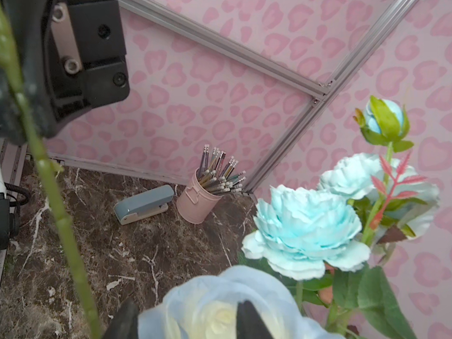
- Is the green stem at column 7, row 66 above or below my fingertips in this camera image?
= above
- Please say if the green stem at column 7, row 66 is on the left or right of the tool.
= left
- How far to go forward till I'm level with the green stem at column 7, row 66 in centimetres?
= 0.9
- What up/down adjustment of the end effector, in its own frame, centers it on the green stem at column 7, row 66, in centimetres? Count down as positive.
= -7.3
